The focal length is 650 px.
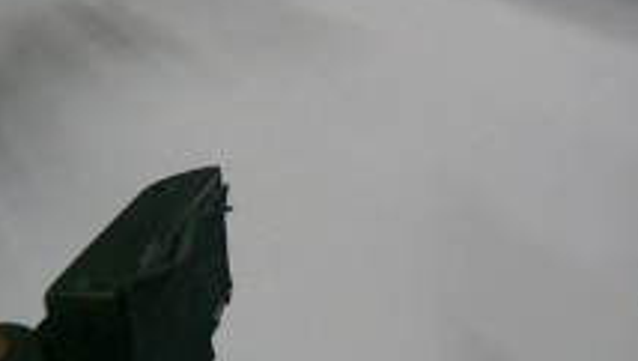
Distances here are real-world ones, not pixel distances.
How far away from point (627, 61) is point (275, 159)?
0.14 meters

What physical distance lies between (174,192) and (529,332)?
126 millimetres

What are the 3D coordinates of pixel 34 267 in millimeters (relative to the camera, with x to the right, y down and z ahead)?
(-115, 35, 278)

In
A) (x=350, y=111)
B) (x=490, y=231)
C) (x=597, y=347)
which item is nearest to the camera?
(x=597, y=347)

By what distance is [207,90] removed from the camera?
11.93 inches

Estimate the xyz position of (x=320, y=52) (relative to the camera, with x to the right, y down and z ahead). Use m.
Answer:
(0.001, -0.057, 0.288)

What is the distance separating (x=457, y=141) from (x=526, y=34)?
56 millimetres

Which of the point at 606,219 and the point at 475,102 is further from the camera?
the point at 475,102

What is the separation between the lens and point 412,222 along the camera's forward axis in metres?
0.22

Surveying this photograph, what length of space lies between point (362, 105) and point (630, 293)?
12.6 centimetres

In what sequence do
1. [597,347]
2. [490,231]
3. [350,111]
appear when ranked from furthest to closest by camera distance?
[350,111]
[490,231]
[597,347]

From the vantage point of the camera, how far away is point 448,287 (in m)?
0.20

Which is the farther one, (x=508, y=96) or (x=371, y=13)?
(x=371, y=13)

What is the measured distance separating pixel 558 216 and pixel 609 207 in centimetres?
1.5

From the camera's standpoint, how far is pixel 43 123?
33.8 cm

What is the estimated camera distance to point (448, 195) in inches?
8.51

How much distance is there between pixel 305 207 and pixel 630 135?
11.5 centimetres

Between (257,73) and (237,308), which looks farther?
(257,73)

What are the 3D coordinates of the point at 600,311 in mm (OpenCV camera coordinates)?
(79, 37, 174)

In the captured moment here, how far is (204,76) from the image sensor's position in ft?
1.02

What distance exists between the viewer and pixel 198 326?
0.08 metres

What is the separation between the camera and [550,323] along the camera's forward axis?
0.584 feet

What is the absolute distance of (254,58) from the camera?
304 mm
